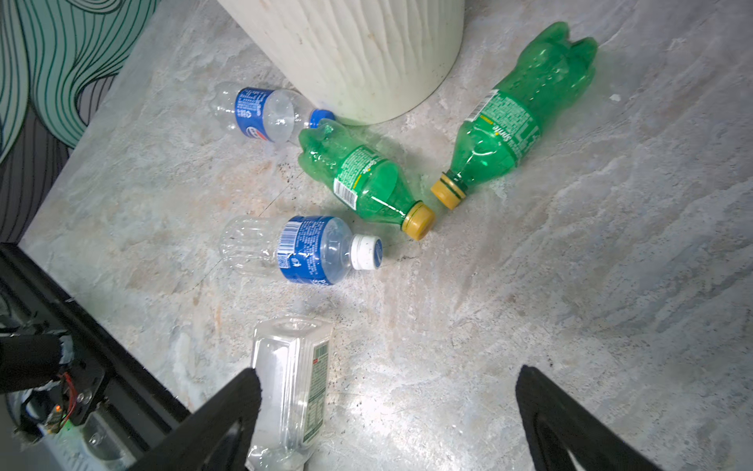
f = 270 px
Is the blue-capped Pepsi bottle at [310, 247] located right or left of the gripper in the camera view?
left
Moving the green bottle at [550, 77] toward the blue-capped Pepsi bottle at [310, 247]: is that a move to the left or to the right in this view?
left
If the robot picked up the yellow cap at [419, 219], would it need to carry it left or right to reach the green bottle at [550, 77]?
right
